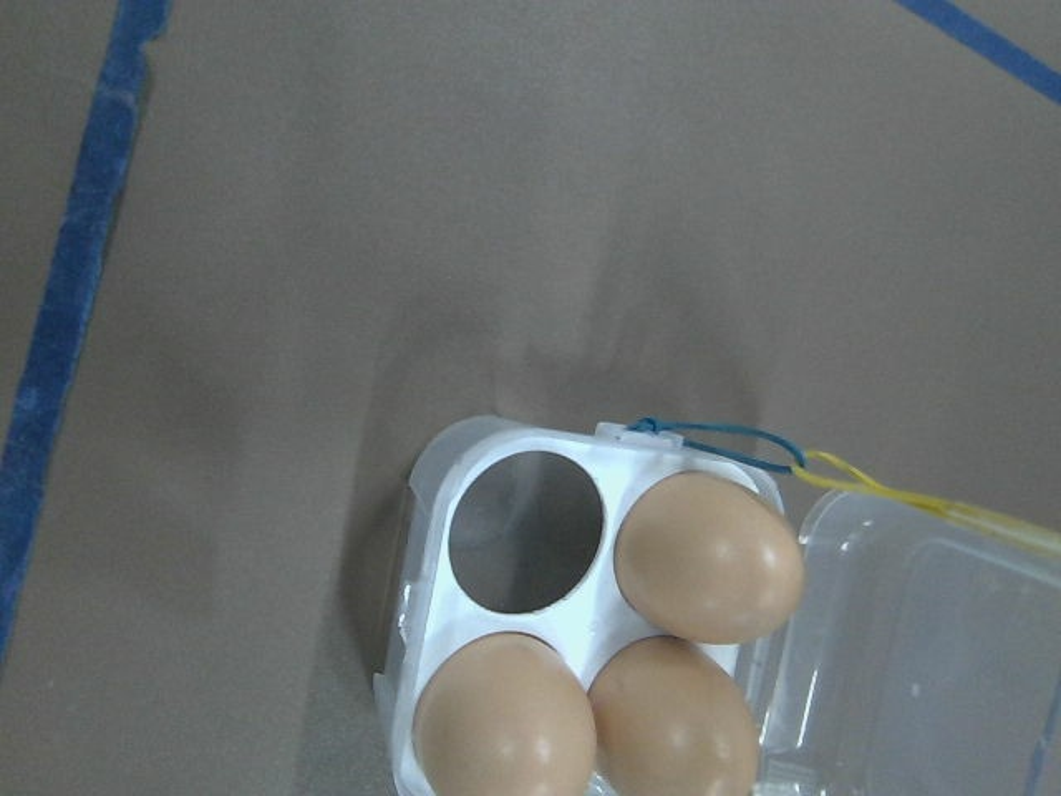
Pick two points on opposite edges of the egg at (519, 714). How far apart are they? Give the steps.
Actual size ≈ 4.2 cm
Edge pixels: (415, 714), (591, 714)
Size in pixels = 591 - 415 = 176 px
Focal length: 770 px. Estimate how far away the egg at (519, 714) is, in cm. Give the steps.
Depth = focal length * actual size / size in pixels = 770 * 4.2 / 176 = 18.4 cm
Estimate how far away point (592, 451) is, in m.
0.199
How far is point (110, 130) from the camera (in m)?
0.173
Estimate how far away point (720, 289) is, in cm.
24.1
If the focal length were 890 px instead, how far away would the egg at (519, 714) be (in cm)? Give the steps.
Depth = focal length * actual size / size in pixels = 890 * 4.2 / 176 = 21.2 cm
